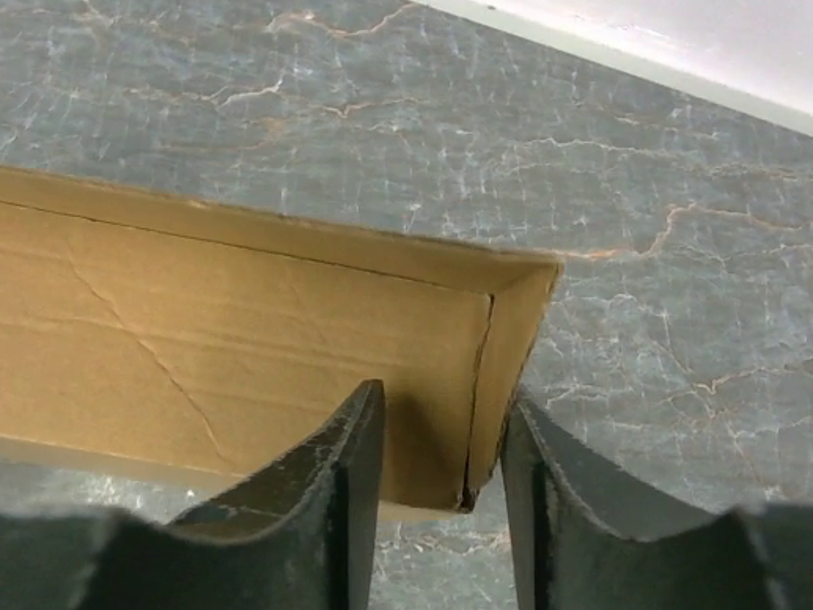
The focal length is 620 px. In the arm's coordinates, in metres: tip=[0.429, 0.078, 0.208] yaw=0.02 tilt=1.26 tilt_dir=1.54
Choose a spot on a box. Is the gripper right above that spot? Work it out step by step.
Box: at (145, 335)
Going straight down, the gripper lands at: (430, 411)
Offset right in the picture ≈ -0.077 m
Offset up in the picture ≈ 0.021 m
Picture right, in the arm's axes = (cos(yaw), sin(yaw)) = (cos(0.02), sin(0.02)) = (1.000, 0.020)
Picture up, in the arm's axes = (-sin(yaw), cos(yaw)) = (-0.020, 1.000)
Move = offset right · picture right + offset up · picture up = -0.077 · (1.000, 0.020) + 0.021 · (-0.020, 1.000) = (-0.077, 0.019) m
Target = tip + move = (0.429, 0.078) + (-0.077, 0.019) = (0.352, 0.097) m
Distance to move = √((-0.077)² + 0.019²) = 0.079 m
Lined up (within 0.02 m)? 0.079 ≥ 0.02, so no
